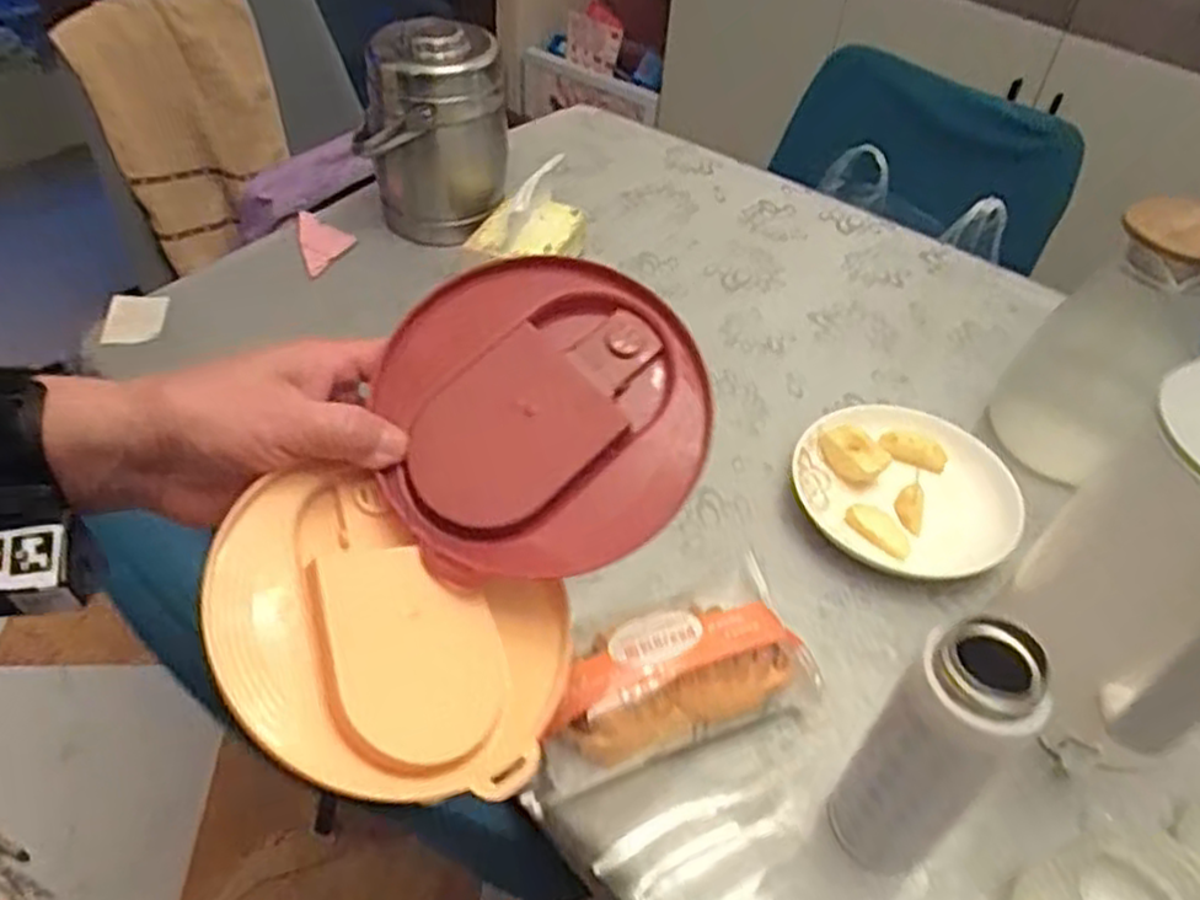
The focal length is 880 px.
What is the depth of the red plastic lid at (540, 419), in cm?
39.4
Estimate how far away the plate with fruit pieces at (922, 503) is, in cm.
73.0
